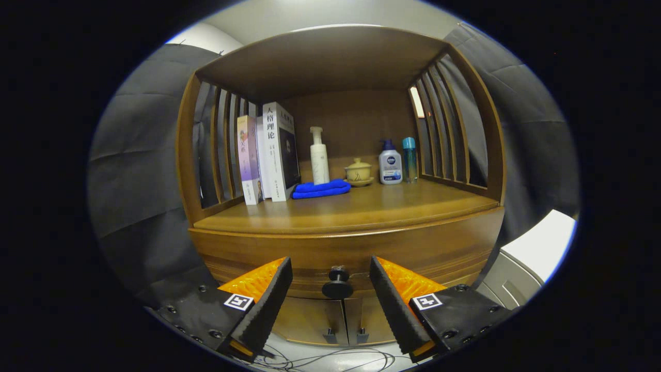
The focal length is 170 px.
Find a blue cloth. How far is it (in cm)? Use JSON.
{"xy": [308, 190], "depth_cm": 37.3}
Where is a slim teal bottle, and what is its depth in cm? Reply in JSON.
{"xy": [409, 161], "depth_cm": 42.6}
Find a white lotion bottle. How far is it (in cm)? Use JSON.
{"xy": [317, 148], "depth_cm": 42.2}
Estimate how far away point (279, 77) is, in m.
0.329
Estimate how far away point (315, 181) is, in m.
0.438
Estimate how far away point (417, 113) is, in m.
0.441
